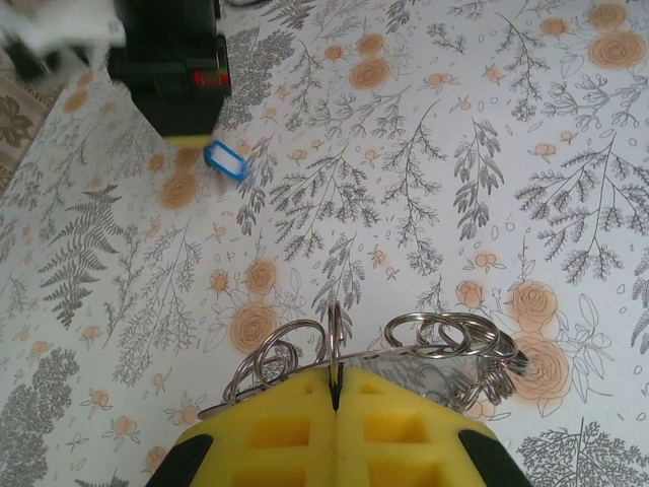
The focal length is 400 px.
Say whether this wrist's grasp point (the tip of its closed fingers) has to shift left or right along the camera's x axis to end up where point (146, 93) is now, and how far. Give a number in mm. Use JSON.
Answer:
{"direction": "left", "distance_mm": 114}

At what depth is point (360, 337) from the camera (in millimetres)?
278

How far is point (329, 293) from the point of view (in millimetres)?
299

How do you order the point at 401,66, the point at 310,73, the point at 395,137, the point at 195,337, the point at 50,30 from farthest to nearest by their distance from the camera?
1. the point at 310,73
2. the point at 401,66
3. the point at 395,137
4. the point at 195,337
5. the point at 50,30

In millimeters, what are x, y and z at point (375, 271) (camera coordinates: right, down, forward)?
(36, 20, 295)

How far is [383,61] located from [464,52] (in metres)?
0.07

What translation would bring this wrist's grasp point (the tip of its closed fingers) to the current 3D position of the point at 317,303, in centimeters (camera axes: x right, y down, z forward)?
(-0.9, 1.1, 20.4)

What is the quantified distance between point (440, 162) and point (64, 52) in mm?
264

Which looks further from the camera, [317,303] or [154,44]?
[317,303]

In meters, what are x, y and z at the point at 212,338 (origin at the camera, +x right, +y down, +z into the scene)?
(-0.092, 0.075, 0.313)

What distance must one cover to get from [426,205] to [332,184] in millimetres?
83

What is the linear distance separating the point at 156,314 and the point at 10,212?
0.920ft

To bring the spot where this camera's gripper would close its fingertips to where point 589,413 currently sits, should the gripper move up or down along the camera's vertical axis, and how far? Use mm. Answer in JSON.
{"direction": "down", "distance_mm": 61}

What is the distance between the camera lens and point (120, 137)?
461 millimetres

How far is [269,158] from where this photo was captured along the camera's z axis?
375 millimetres

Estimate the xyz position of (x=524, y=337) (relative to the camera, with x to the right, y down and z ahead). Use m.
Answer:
(0.123, 0.058, 0.246)

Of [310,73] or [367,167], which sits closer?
[367,167]

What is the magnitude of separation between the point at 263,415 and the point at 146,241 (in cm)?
34.9

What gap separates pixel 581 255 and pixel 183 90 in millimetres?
271

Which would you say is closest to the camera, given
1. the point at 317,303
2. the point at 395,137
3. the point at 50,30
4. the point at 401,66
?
the point at 50,30

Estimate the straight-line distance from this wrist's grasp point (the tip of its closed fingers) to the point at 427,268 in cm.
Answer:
20.3

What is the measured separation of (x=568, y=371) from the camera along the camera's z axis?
23.1 centimetres

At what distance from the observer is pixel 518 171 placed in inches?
11.52

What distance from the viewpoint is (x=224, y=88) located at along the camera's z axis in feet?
0.80

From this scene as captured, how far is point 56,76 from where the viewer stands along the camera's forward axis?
0.784 feet

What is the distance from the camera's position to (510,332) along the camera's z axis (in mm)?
250
